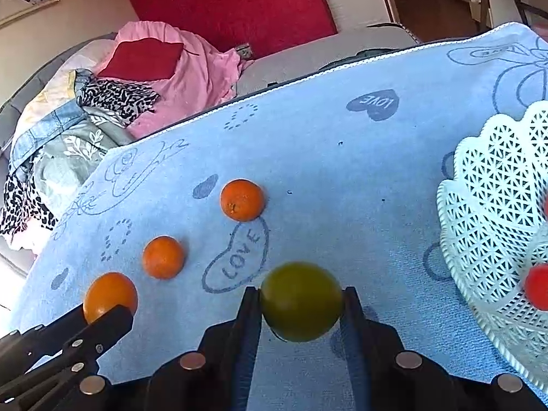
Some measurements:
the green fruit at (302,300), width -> I'd estimate 2.7 centimeters.
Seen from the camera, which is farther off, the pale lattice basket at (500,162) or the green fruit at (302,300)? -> The pale lattice basket is more distant.
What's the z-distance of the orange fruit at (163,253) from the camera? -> About 27.5 centimeters.
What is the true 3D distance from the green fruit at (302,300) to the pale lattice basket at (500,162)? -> ~17.0 centimeters
